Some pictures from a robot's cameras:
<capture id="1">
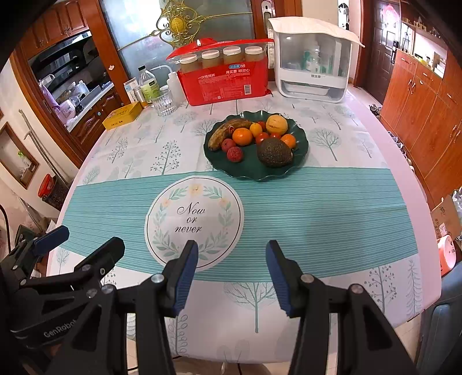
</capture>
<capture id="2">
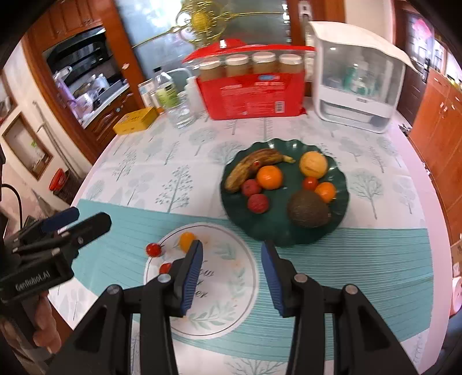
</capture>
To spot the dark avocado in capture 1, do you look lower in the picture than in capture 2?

no

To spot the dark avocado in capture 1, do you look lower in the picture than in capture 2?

no

